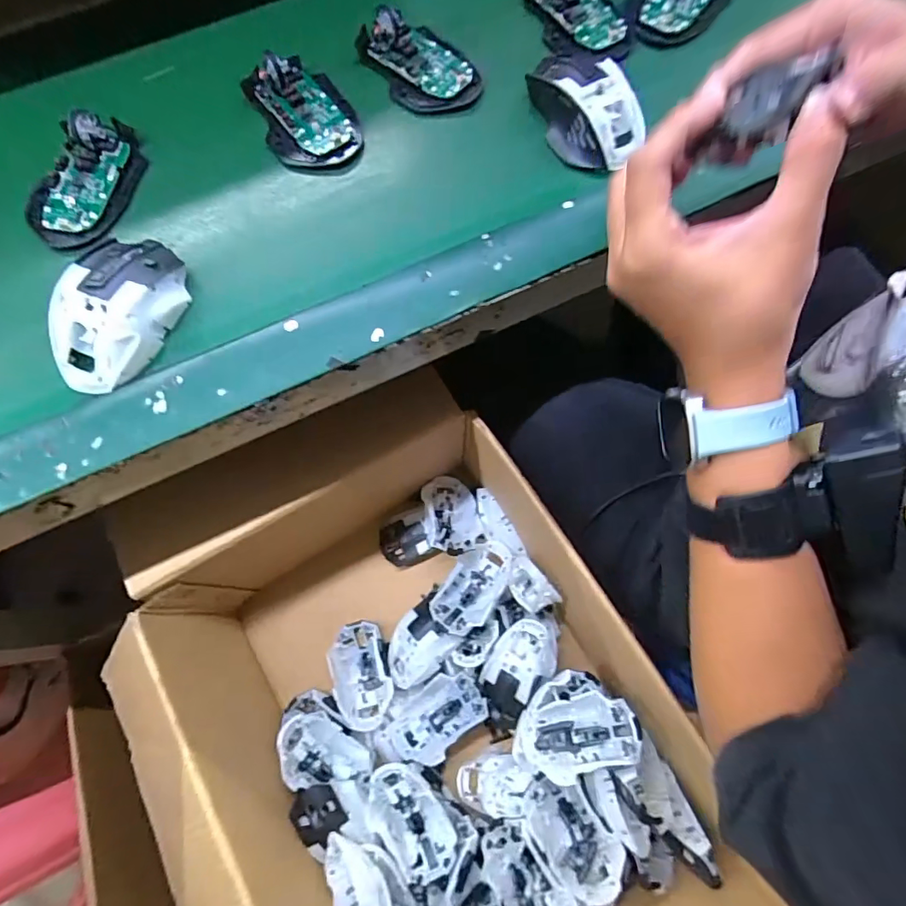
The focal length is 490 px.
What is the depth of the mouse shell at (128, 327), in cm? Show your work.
Edge pixels: (112, 240), (112, 392)
True size ≈ 10.7 cm
Size in the image = 392 − 240 = 152 px
Distance from the camera = focal length × true size / size in the image = 490 × 10.7 / 152 = 34.5 cm
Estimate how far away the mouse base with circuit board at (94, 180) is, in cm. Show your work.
Edge pixels: (116, 118), (58, 251)
True size ≈ 11.3 cm
Size in the image = √((116 − 58)² + (251 − 118)²) = 145 px
Distance from the camera = focal length × true size / size in the image = 490 × 11.3 / 145 = 38.2 cm
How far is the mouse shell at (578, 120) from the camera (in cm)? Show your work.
Edge pixels: (533, 107), (641, 107)
True size ≈ 8.7 cm
Size in the image = 641 − 533 = 108 px
Distance from the camera = focal length × true size / size in the image = 490 × 8.7 / 108 = 39.5 cm
